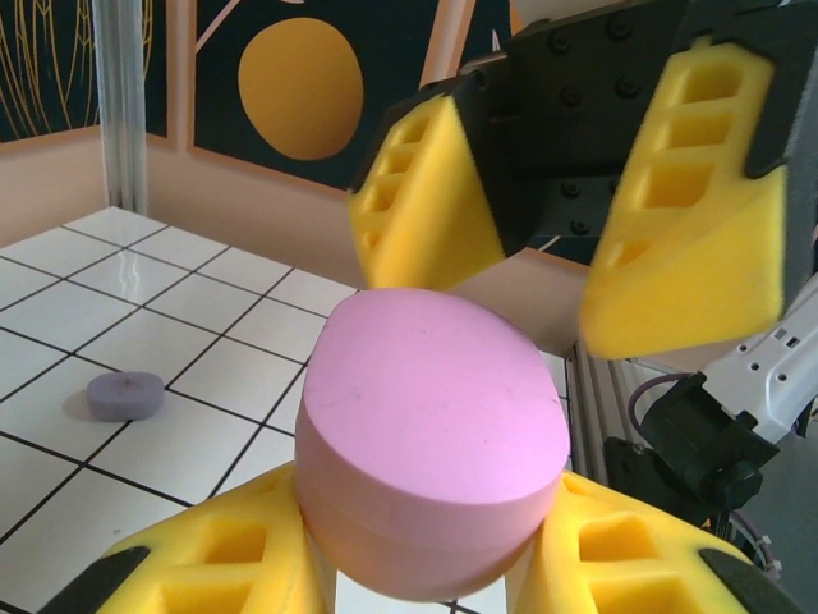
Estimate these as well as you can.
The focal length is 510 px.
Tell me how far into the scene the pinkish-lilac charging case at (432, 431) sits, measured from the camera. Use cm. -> From the viewpoint of this photo, the pinkish-lilac charging case at (432, 431) is 6.4 centimetres away.
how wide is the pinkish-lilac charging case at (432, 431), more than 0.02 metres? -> yep
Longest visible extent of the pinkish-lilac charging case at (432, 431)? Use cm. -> Physically, the pinkish-lilac charging case at (432, 431) is about 4.9 centimetres in length.
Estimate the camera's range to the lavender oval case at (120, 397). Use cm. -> Looking through the camera, the lavender oval case at (120, 397) is about 41.9 centimetres away.
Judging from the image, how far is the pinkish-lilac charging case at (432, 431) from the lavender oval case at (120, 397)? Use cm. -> The direct distance between the pinkish-lilac charging case at (432, 431) and the lavender oval case at (120, 397) works out to 43.3 centimetres.
